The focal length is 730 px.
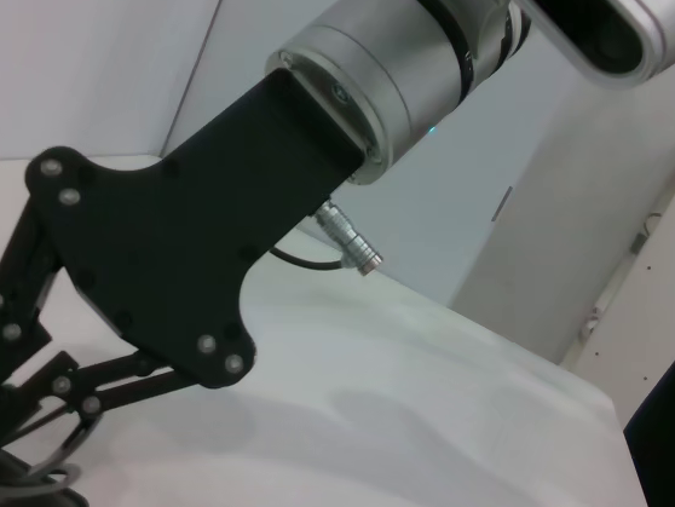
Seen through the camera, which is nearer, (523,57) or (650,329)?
(523,57)

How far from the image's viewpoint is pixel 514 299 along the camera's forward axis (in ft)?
6.307

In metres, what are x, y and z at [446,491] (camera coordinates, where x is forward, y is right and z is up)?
(0.450, 0.066, -0.144)

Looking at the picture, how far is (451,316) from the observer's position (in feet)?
2.676

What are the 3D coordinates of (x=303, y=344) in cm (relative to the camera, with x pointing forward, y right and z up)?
(56.0, -2.6, -6.9)

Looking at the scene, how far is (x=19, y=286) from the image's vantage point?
0.800 ft

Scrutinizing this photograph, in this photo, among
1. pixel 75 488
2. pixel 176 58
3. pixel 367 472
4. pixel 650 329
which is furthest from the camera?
pixel 650 329

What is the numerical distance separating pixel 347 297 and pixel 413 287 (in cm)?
14.6

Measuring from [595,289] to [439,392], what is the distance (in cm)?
144.0

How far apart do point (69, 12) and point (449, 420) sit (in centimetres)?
44.6

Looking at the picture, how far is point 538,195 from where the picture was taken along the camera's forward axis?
1.848m

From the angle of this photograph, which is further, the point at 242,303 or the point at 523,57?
the point at 523,57

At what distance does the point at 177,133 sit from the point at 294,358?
448mm

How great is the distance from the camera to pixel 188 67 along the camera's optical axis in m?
0.850

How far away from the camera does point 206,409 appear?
411 mm

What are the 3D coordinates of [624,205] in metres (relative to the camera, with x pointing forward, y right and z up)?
(1.856, 0.708, 0.120)

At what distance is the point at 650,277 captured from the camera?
183.4cm

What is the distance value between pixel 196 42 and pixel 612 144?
1277 millimetres

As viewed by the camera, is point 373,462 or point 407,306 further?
point 407,306

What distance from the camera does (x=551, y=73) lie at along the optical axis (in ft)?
2.541

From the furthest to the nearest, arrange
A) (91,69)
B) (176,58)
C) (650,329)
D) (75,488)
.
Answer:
1. (650,329)
2. (176,58)
3. (91,69)
4. (75,488)

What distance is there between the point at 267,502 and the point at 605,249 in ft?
5.530

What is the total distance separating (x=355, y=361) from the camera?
57.5 cm
